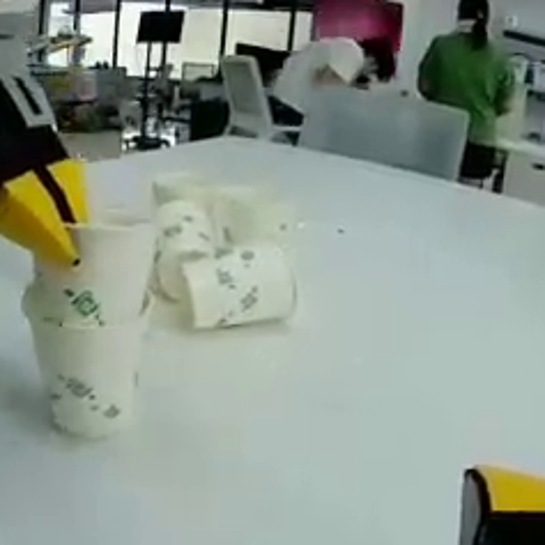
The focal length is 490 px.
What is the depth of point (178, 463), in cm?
25.5
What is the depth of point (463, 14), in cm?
206.7
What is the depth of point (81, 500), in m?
0.222
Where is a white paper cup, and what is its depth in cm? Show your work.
Location: (251, 215)
Opposite edges: (215, 216), (293, 216)
Size in pixels = 293 − 215 = 78 px
Actual size ≈ 7.8 cm
Depth = focal length × actual size ÷ size in pixels = 490 × 7.8 ÷ 78 = 49.0 cm
